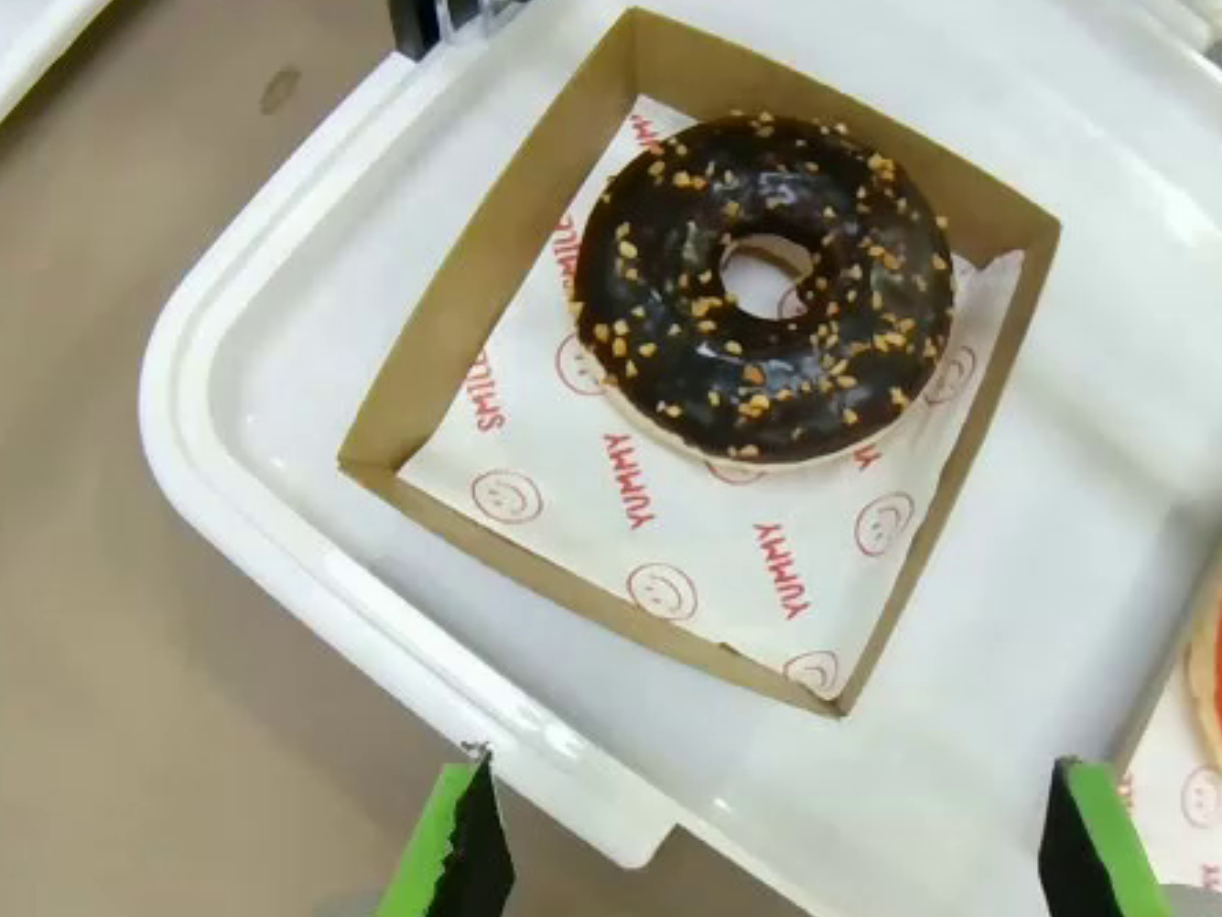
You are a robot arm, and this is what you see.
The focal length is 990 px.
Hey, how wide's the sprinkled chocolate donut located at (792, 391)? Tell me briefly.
The sprinkled chocolate donut located at (792, 391): about 8.8 cm.
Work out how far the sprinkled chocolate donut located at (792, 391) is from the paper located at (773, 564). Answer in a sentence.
They're about 4.8 cm apart.
